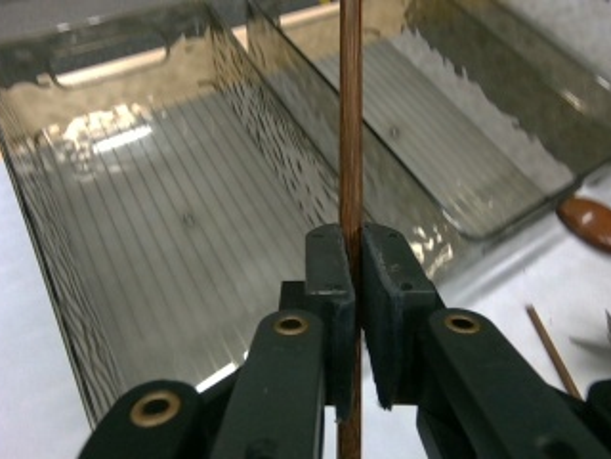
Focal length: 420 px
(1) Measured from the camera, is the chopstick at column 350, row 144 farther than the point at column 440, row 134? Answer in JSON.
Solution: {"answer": false}
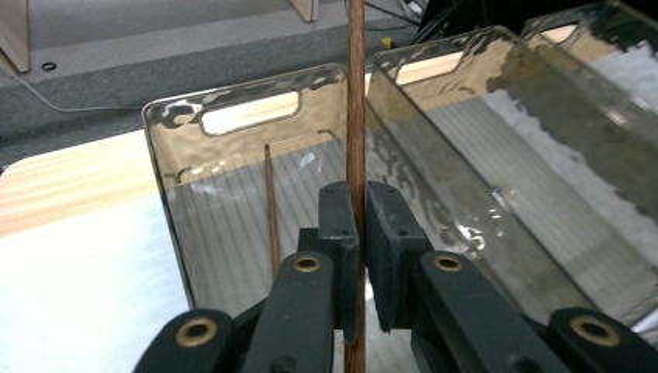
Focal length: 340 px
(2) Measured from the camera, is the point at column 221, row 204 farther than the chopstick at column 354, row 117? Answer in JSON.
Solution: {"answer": true}
